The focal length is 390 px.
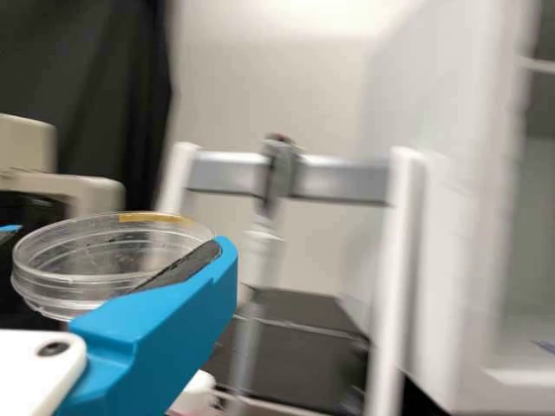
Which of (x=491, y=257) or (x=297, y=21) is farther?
(x=297, y=21)

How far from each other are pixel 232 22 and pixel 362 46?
352 millimetres

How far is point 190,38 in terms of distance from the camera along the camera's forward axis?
108.5cm

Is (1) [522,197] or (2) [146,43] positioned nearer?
(1) [522,197]

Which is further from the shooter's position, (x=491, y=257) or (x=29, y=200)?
(x=29, y=200)

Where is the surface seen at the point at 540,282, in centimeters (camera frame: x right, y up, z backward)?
(38.1, -10.9, -56.8)

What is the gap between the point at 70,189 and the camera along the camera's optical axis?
38.6 cm

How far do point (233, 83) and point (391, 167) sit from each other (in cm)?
77.0

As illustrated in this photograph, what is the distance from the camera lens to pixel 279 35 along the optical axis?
1.013m

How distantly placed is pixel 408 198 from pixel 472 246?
77 millimetres

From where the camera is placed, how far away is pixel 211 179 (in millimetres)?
430

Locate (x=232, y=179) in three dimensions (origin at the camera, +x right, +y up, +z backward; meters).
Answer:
(-0.048, 0.030, -0.421)

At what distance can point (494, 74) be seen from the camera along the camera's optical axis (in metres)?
0.284

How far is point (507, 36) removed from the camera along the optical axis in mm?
282

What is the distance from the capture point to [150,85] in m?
1.018

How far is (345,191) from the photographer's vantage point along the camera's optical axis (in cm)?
38.3

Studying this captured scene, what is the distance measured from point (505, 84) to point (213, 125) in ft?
2.822

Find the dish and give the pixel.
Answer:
(65,282)
